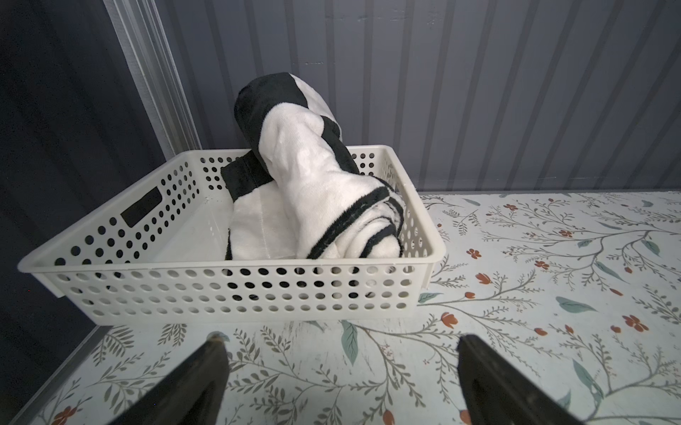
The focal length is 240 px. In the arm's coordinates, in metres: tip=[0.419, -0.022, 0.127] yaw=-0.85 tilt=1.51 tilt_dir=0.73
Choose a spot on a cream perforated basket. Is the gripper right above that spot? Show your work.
Cream perforated basket: at (236, 290)
Going straight down, the gripper lands: below the image
Offset right in the image ≈ -0.090 m
Offset up in the image ≈ 0.084 m
Image right, in the arm's axes = (cos(yaw), sin(yaw)) = (cos(-0.85), sin(-0.85)) = (0.660, -0.751)
Image up, in the arm's axes = (-sin(yaw), cos(yaw)) = (0.751, 0.660)
Move = offset right × image right + offset up × image up = -0.090 × (0.660, -0.751) + 0.084 × (0.751, 0.660) = (0.004, 0.123) m
New position = tip + move = (0.419, -0.022) + (0.004, 0.123) = (0.423, 0.101) m
Length of the move = √(0.004² + 0.123²) = 0.123 m
Lined up (within 0.02 m)? 0.123 ≥ 0.02, so no
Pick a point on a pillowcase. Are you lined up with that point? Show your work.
Pillowcase: at (305, 191)
Going straight down, the gripper lands: below the image
Offset right in the image ≈ -0.026 m
Offset up in the image ≈ 0.112 m
Image right, in the arm's axes = (cos(yaw), sin(yaw)) = (cos(-0.85), sin(-0.85)) = (0.660, -0.751)
Image up, in the arm's axes = (-sin(yaw), cos(yaw)) = (0.751, 0.660)
Move = offset right × image right + offset up × image up = -0.026 × (0.660, -0.751) + 0.112 × (0.751, 0.660) = (0.067, 0.093) m
New position = tip + move = (0.419, -0.022) + (0.067, 0.093) = (0.486, 0.071) m
Length of the move = √(0.067² + 0.093²) = 0.115 m
Lined up (within 0.02 m)? 0.115 ≥ 0.02, so no
